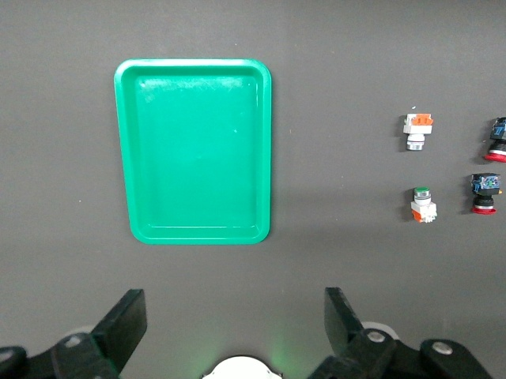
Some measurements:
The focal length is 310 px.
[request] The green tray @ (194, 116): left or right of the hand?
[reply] left
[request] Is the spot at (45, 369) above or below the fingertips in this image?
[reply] below
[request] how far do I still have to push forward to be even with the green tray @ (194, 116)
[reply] around 40.2 centimetres
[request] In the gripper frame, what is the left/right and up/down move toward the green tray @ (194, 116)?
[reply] left 10.1 centimetres and up 16.5 centimetres
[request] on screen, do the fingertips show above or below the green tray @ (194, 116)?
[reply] below
